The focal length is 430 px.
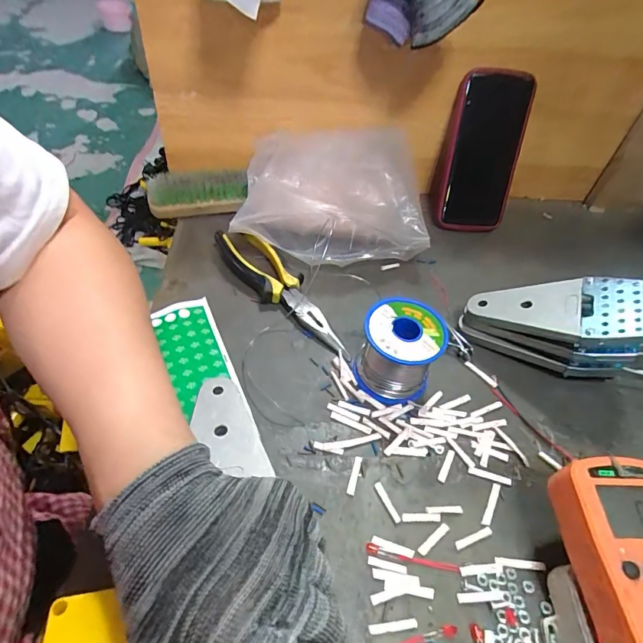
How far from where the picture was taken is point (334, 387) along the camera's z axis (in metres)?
0.368

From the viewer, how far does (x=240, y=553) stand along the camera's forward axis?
0.186 metres

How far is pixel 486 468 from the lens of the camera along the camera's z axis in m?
0.331

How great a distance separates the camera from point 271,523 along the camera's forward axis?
0.198 metres

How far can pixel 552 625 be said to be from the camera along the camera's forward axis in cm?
25.9

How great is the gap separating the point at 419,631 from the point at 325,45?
0.515 m

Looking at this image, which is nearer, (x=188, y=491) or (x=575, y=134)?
(x=188, y=491)

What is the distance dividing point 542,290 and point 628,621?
257 mm

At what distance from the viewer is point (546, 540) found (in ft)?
0.979

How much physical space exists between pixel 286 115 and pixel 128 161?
1.851 meters

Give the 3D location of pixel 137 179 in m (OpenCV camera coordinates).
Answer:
(-0.806, -0.622, 1.872)

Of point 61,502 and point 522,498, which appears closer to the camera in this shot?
point 522,498

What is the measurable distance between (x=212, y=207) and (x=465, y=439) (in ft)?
1.218

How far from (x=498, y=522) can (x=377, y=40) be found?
0.445 m

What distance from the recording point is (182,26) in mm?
416

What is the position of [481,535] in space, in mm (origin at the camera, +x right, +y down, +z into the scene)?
(111, 149, 298)

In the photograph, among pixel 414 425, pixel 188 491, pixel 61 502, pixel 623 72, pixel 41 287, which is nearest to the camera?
pixel 188 491

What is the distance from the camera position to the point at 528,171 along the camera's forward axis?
1.930 ft

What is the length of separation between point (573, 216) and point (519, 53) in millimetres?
222

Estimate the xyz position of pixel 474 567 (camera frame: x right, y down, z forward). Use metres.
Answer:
(0.102, 0.163, 0.284)

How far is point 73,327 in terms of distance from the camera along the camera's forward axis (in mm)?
257

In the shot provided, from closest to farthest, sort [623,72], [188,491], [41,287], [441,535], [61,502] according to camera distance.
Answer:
[188,491]
[41,287]
[441,535]
[61,502]
[623,72]

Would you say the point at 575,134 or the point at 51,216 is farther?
the point at 575,134
